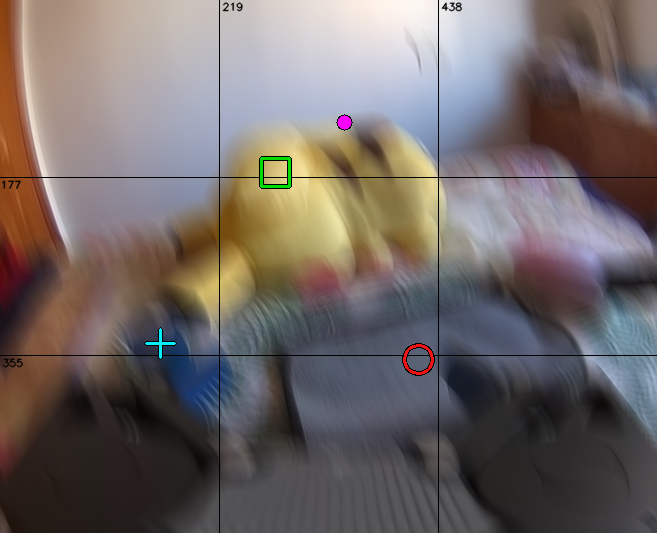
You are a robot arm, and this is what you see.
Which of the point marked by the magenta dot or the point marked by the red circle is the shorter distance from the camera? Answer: The point marked by the red circle.
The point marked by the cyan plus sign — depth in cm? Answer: 30.2 cm.
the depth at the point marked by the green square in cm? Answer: 45.7 cm.
